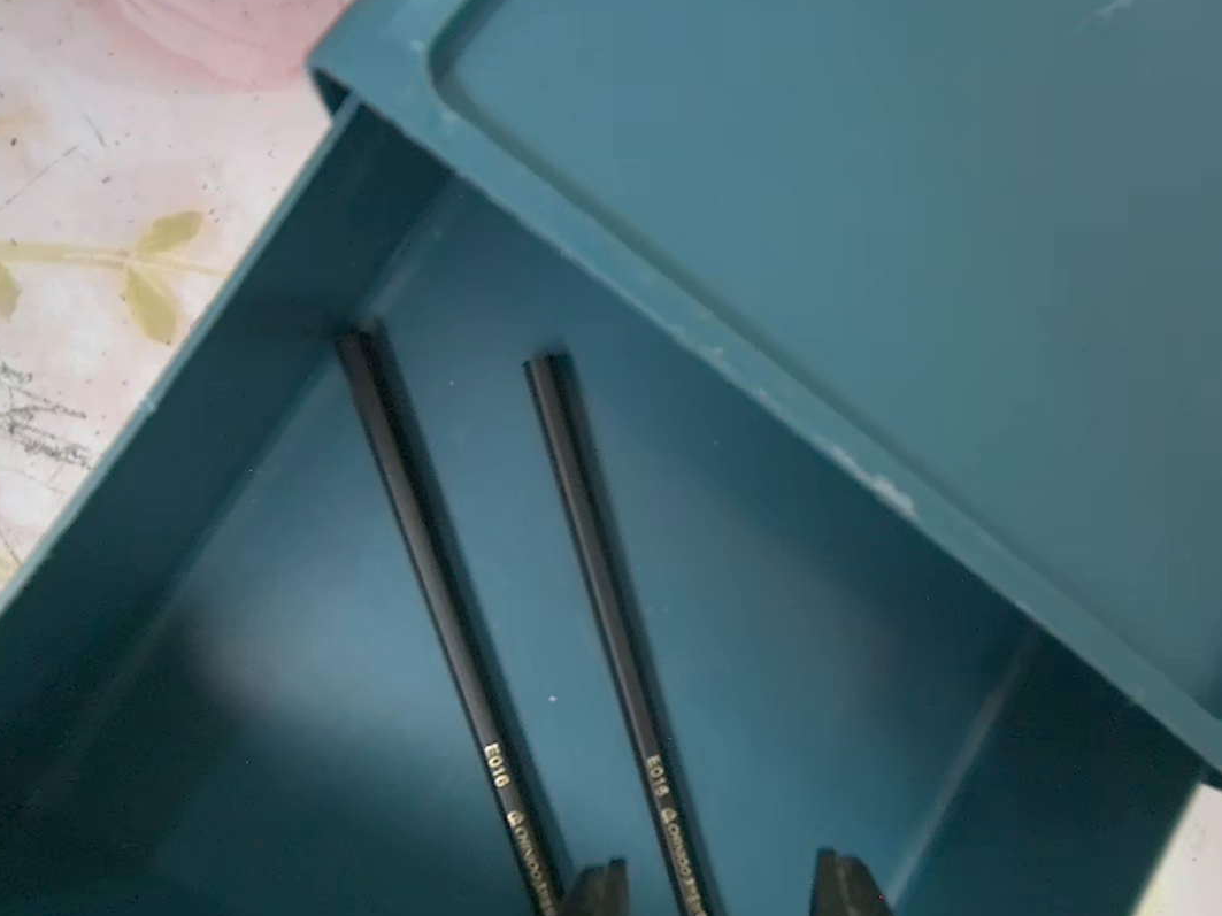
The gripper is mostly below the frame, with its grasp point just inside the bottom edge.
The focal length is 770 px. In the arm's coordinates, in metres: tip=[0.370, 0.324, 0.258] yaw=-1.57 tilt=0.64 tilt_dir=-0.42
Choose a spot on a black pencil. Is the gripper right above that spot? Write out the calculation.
Black pencil: at (551, 372)
Going straight down, the gripper lands at: (606, 746)
Error right in the picture ≈ -0.016 m
Error up in the picture ≈ 0.078 m
Picture right, in the arm's axes = (cos(yaw), sin(yaw)) = (cos(-1.57), sin(-1.57)) = (0.001, -1.000)
Picture up, in the arm's axes = (-sin(yaw), cos(yaw)) = (1.000, 0.001)
Move = error right × picture right + error up × picture up = -0.016 × (0.001, -1.000) + 0.078 × (1.000, 0.001) = (0.078, 0.016) m
New position = tip + move = (0.370, 0.324) + (0.078, 0.016) = (0.448, 0.340) m
Length of the move = √(0.078² + 0.016²) = 0.080 m
Lined up (within 0.02 m)? 0.080 ≥ 0.02, so no
